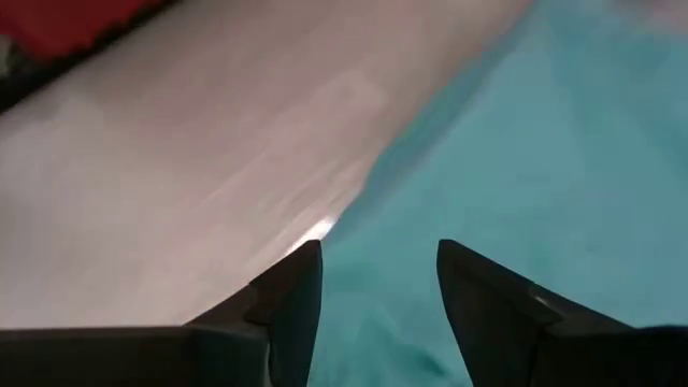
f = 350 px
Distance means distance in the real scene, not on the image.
[INFO] point 407,188 distance from point 621,51: 0.228 m
[INFO] point 321,230 distance from point 389,208: 0.054 m
[INFO] point 455,135 distance from point 270,162: 0.150 m
[INFO] farther from camera (point 446,325 vs point 455,135): point 455,135
[INFO] point 389,208 depth from viewpoint: 0.266 m
[INFO] sensor-to-point 621,51 distance: 0.299 m
